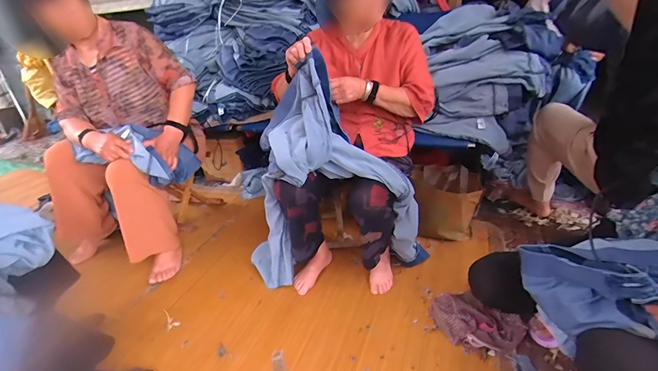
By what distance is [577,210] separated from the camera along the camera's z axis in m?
1.400

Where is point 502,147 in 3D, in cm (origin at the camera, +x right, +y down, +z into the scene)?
(65.2, -14.1, 127.8)

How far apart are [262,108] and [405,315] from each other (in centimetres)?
106.1

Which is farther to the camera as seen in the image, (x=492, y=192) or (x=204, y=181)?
(x=204, y=181)

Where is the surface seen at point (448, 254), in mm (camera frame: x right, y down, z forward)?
(455, 264, 1299)

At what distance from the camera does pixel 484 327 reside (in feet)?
3.109

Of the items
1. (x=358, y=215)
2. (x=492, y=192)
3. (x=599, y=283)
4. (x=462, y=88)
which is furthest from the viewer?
(x=492, y=192)

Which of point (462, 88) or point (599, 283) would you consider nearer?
point (599, 283)

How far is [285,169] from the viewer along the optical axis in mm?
964

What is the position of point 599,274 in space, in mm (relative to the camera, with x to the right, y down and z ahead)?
(435, 143, 547)

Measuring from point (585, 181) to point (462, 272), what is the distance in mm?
492

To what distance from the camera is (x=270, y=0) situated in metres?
1.553

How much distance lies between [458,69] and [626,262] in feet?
2.712

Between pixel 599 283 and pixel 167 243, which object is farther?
pixel 167 243

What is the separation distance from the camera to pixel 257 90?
153.0 centimetres

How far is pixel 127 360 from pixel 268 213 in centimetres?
57.7

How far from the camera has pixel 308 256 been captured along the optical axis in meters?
1.180

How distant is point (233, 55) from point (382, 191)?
0.961 m

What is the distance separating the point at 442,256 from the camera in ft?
4.201

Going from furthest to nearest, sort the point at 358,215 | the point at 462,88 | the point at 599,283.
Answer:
the point at 462,88 > the point at 358,215 > the point at 599,283

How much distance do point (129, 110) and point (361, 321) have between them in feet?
3.578

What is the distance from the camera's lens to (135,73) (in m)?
1.211

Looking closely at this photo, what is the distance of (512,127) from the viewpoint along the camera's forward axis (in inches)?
49.94
